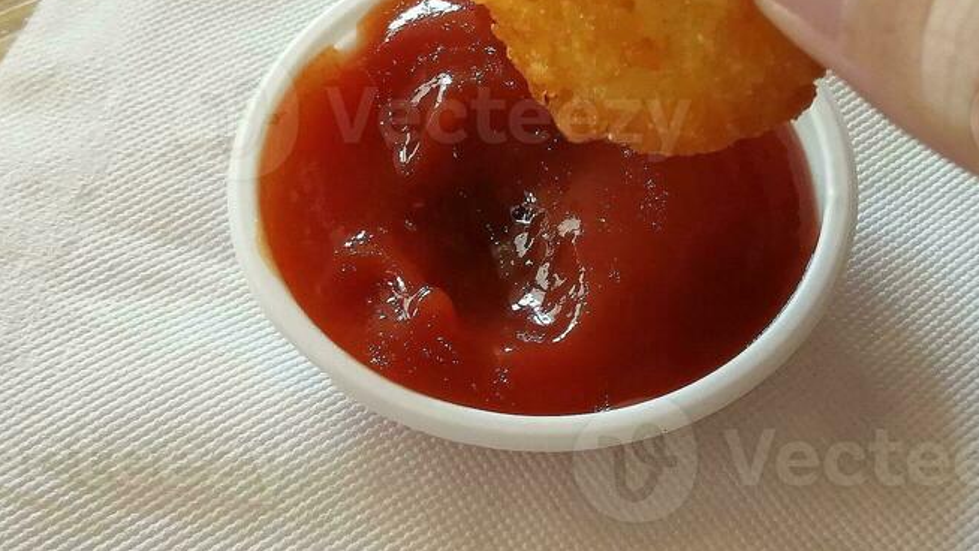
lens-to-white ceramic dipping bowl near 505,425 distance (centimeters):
19.3
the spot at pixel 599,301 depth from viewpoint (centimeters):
20.0
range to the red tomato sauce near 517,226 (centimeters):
21.3
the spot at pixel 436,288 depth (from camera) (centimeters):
20.4
